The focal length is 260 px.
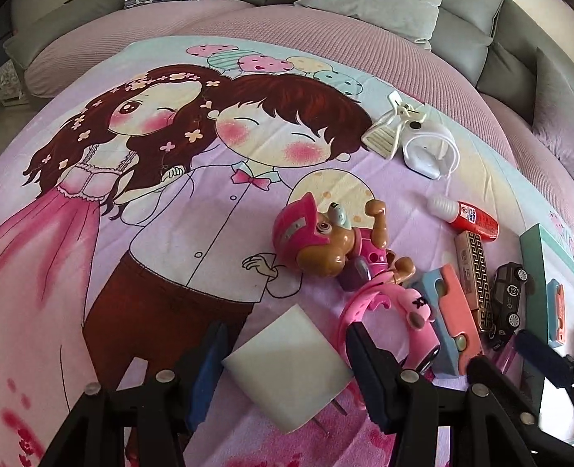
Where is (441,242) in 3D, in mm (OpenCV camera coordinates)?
(119, 4, 171)

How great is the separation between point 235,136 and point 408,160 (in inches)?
5.60

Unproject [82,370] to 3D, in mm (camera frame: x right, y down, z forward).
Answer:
(-110, 69, 89)

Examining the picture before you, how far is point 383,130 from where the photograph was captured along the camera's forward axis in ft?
0.601

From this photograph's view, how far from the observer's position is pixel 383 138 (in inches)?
7.40

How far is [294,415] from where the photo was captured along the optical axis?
80 mm

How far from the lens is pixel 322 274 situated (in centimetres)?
12.0

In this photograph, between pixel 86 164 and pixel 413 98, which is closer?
pixel 86 164

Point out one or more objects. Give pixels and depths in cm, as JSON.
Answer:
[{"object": "white charger block", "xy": [289, 362], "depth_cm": 9.0}]

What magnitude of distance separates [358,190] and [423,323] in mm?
108

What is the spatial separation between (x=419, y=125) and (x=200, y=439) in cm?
25.2

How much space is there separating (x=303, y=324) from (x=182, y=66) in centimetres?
28.7

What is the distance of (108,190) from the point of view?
0.471 ft

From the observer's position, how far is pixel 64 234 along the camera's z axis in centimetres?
12.2

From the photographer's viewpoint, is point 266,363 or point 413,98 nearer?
point 266,363

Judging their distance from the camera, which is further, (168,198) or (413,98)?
(413,98)

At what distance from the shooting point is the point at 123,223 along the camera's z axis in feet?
0.442

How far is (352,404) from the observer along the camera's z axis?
4.27 inches
